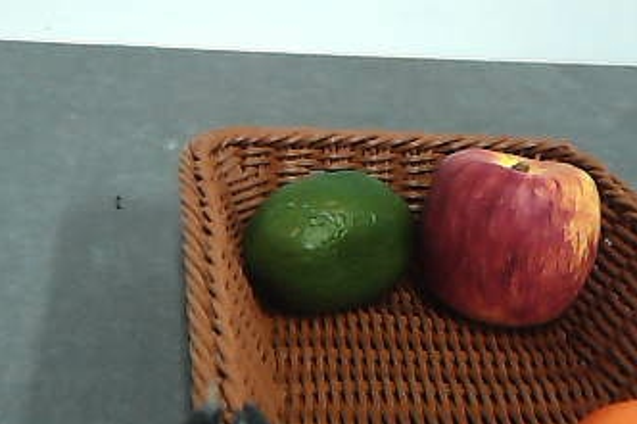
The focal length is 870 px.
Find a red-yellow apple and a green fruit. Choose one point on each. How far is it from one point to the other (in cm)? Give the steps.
Red-yellow apple: pixel (509, 221), depth: about 33.7 cm
Green fruit: pixel (330, 236), depth: about 34.3 cm
Offset in the image plane: about 6.8 cm
Depth offset = 34.3 - 33.7 = 0.6 cm
Total distance = sqrt(offset in the image plane^2 + depth offset^2) = sqrt(6.8^2 + 0.6^2) = 6.8 cm
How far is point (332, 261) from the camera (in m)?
0.34
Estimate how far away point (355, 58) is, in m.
0.75
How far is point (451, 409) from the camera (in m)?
0.32
